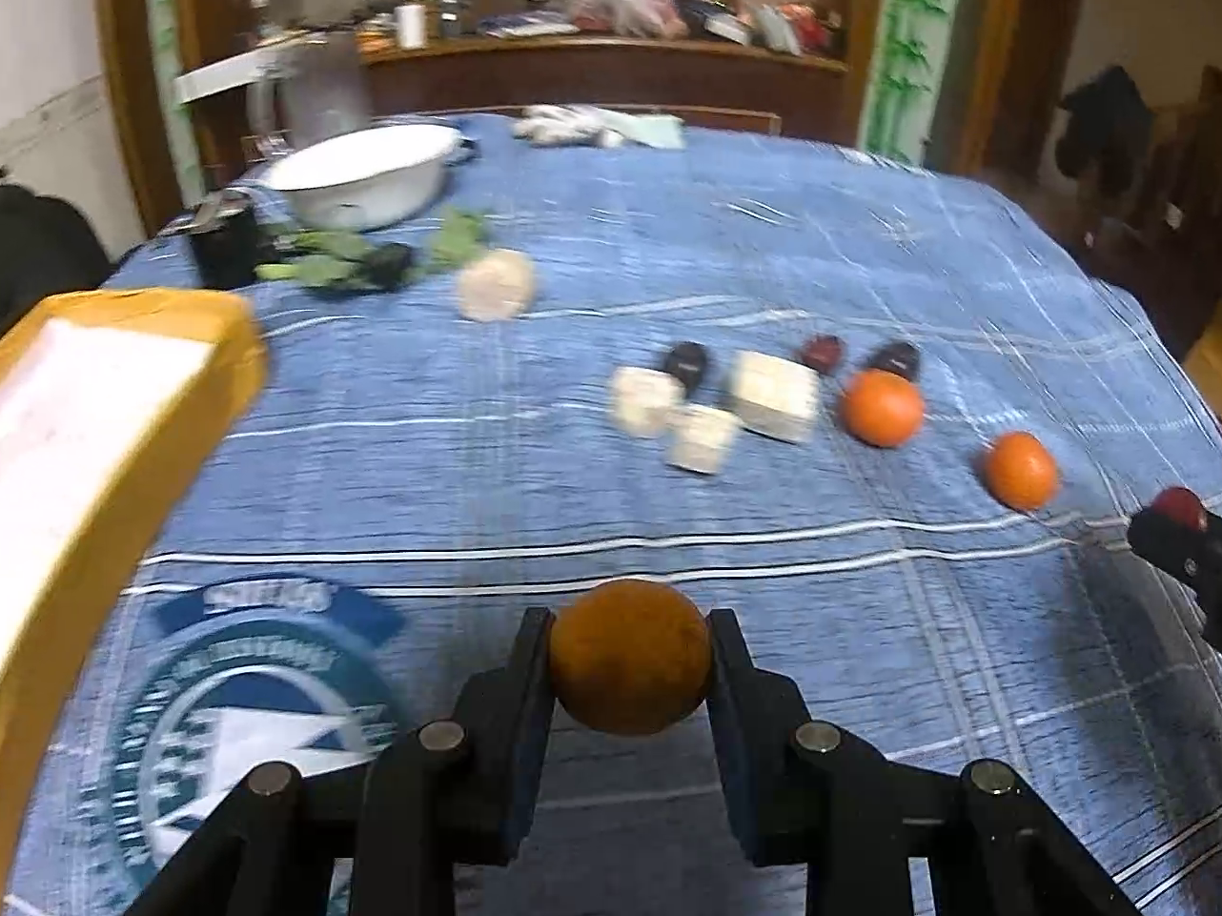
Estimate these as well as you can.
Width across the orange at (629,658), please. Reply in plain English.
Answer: Probably around 2.9 cm.
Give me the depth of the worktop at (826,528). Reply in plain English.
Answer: That's 21.2 cm.
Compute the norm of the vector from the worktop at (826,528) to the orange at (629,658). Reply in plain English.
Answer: Approximately 13.6 cm.
